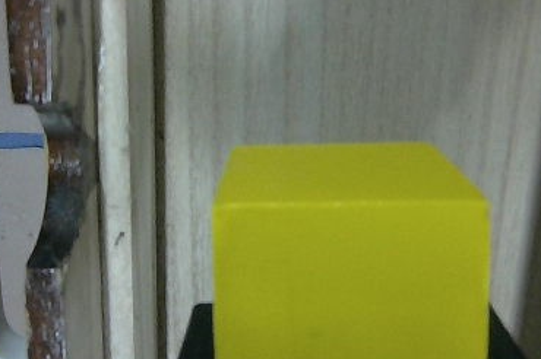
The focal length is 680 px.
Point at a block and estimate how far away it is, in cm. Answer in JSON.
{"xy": [351, 296], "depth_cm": 13.2}
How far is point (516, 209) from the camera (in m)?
0.238
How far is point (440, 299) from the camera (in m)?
0.130
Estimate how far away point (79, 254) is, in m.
0.170
